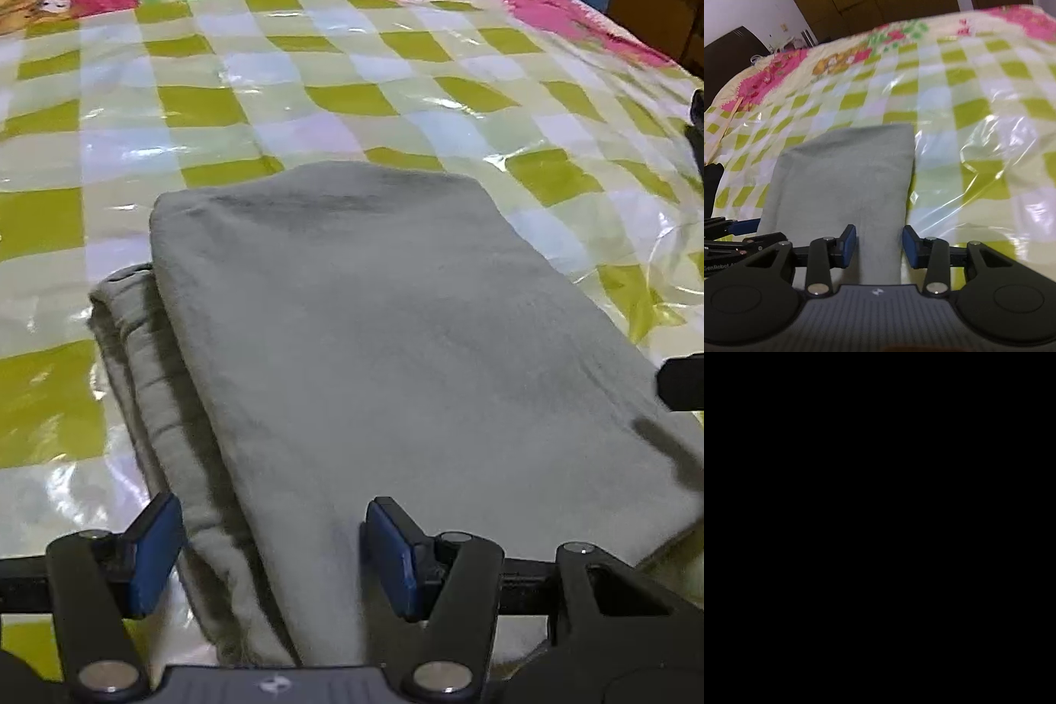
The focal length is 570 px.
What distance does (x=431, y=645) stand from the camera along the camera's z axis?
0.067 metres

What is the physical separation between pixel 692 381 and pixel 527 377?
0.066m

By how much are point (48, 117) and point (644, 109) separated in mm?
570

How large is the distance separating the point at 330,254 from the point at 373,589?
13.4 centimetres

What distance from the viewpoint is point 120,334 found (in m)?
0.203

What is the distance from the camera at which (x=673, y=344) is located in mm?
287

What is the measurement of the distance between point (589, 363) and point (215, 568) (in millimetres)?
163

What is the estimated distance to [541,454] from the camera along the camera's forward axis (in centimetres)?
18.9

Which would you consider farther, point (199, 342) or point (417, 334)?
point (417, 334)

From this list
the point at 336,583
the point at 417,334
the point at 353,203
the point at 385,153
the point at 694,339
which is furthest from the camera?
the point at 385,153

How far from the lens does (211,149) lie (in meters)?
0.316

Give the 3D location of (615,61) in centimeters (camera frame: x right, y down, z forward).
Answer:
(37.9, -40.1, 65.9)

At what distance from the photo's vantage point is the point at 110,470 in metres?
0.181

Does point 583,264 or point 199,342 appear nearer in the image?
point 199,342

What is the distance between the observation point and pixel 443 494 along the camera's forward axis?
16.8 cm

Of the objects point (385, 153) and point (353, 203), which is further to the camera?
point (385, 153)

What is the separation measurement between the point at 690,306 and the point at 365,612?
0.986 ft

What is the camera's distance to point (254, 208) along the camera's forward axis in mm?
217

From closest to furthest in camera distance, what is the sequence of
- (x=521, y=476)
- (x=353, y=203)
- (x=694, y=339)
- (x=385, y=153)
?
(x=521, y=476), (x=353, y=203), (x=694, y=339), (x=385, y=153)

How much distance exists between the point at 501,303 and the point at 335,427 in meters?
0.103

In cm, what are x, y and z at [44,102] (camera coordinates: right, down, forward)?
(-20.9, -17.9, 33.0)

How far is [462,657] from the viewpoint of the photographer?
0.064m

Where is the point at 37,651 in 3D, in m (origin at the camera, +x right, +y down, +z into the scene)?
(-0.093, 0.091, 0.135)
